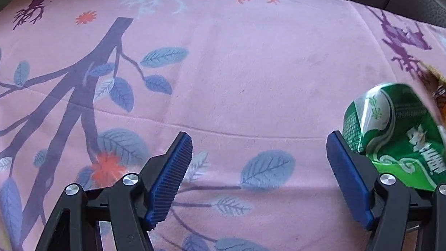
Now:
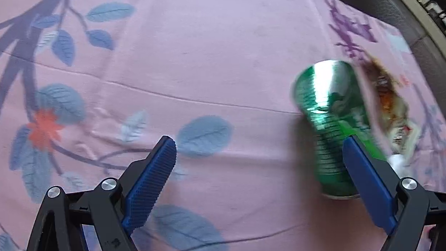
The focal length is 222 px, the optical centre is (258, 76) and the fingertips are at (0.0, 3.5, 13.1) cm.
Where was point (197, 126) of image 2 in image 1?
[260, 161]
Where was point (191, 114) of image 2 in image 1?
[253, 150]
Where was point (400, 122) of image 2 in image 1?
out of view
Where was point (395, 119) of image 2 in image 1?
out of view
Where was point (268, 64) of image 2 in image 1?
[326, 91]
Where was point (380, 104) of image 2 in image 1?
[441, 116]
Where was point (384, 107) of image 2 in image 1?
out of view
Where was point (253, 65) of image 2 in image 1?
[311, 95]
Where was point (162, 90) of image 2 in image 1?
[223, 129]
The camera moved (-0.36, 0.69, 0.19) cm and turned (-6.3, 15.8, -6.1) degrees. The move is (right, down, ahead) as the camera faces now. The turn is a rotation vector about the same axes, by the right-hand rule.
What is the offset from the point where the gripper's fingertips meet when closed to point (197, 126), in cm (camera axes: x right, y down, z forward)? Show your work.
Same point in image 1: (260, 161)
Lens distortion: small
Corrected for the turn = (260, 161) rotated by (6.3, -15.8, 6.1) degrees = (190, 133)
Shift in x = 190 - 197 = -7 px, too small to triangulate
Estimated depth ~ 14.2 cm
Right of the camera ~ -4.1 cm
Down from the camera ~ 3.3 cm
Offset = (right, down, depth) - fingertips = (-4.1, 3.3, 14.2) - (0.0, 3.5, 13.1) = (-4.1, -0.2, 1.1) cm
Would the fingertips close on that exact spot? maybe
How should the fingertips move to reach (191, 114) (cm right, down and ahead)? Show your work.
Same point in image 1: (253, 150)
Lens distortion: small
Corrected for the turn = (253, 150) rotated by (6.3, -15.8, 6.1) degrees = (184, 122)
Shift in y = 122 - 114 = 8 px, too small to triangulate
Estimated depth ~ 14.5 cm
Right of the camera ~ -4.6 cm
Down from the camera ~ 2.6 cm
Offset = (right, down, depth) - fingertips = (-4.6, 2.6, 14.5) - (0.0, 3.5, 13.1) = (-4.6, -0.9, 1.4) cm
Would the fingertips close on that exact spot? no
